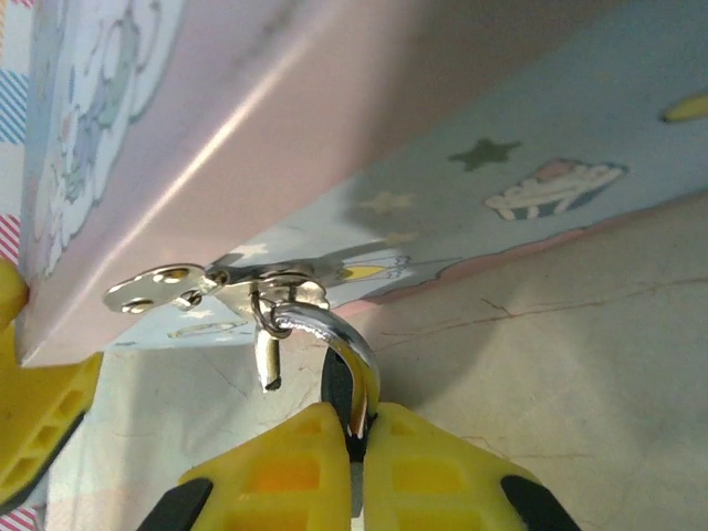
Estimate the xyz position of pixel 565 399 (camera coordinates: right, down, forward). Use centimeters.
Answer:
(4.1, 2.5, 8.1)

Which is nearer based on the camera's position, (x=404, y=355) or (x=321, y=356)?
(x=404, y=355)

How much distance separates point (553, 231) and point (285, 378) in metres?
0.104

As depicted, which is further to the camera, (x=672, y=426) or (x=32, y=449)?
(x=32, y=449)

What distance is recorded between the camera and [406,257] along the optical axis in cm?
7.9

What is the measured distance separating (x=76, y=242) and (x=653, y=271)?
9.6 cm

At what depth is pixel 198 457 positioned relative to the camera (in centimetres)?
19.7

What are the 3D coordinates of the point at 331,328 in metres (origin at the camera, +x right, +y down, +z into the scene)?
(-0.003, 0.012, 0.084)

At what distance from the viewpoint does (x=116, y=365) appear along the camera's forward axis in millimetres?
308

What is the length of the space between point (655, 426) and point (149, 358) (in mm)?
253

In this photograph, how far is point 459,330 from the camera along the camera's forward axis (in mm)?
100

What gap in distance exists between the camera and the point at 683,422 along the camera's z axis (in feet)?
0.223

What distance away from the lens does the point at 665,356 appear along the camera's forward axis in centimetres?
7.0

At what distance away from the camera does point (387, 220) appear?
6.1 cm

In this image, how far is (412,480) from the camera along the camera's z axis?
7.2 centimetres

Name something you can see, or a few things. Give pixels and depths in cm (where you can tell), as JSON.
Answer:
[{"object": "tin", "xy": [277, 144]}, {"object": "padlock", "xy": [339, 339], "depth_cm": 8.4}]
